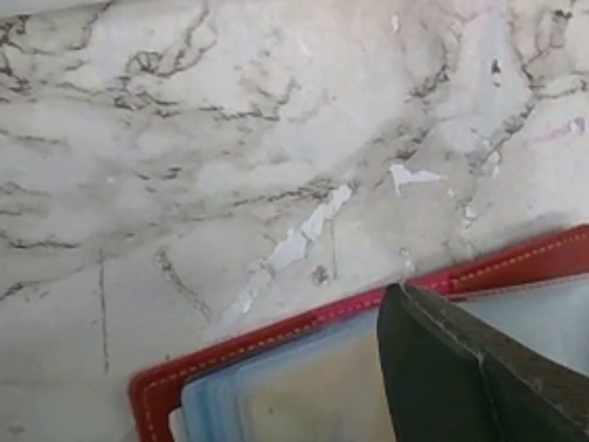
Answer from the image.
The spot at <34, 146> vs the spot at <519, 413>: is the first one nearer the camera?
[a] No
[b] Yes
Answer:
[a]
depth of the spot at <271, 342>
[a] 0.092 m
[b] 0.056 m
[c] 0.253 m
[d] 0.153 m
Answer:
[c]
Camera-to-spot at <111, 361> range?
[a] 0.155 m
[b] 0.232 m
Answer:
[b]
